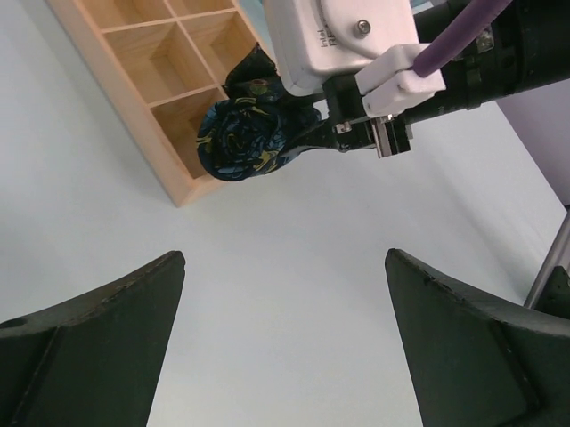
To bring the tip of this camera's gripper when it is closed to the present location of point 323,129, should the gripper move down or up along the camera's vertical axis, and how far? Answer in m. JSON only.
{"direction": "up", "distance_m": 0.068}

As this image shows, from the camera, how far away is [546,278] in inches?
22.06

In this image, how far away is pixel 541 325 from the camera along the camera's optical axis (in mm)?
68

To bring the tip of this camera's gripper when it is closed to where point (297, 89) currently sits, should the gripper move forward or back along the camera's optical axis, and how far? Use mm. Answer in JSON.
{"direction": "back", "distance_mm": 33}

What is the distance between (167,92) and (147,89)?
0.061ft

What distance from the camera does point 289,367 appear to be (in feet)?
1.07

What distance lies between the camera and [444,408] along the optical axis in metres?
0.10

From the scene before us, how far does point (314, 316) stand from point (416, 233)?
0.653 feet

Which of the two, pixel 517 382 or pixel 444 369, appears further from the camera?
pixel 444 369

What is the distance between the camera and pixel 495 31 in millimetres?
152

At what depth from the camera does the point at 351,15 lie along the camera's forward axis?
100 mm

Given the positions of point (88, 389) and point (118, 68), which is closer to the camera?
point (88, 389)

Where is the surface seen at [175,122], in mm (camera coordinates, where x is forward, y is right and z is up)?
(320, -97, 85)

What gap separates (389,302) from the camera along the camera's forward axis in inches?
16.22

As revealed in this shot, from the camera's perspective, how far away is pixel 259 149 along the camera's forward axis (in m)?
0.25

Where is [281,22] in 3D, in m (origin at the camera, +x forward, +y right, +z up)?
(0.107, 0.000, 0.059)

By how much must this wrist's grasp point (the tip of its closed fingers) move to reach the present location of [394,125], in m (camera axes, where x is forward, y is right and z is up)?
(0.008, 0.053, 0.058)

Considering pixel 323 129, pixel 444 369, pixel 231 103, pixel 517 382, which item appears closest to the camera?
pixel 517 382

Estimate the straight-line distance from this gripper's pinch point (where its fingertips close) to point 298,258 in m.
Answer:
0.22

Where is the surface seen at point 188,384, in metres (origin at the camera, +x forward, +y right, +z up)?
(0.281, -0.075, -0.137)

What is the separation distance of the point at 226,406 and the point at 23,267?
0.19m

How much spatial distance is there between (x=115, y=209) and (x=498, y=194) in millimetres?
596

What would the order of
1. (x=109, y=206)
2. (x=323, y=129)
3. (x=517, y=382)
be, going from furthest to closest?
(x=109, y=206)
(x=323, y=129)
(x=517, y=382)

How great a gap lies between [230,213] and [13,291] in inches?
6.88

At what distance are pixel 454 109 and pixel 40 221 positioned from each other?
289 mm

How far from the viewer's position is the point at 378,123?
6.02 inches

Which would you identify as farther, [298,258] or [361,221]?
[361,221]
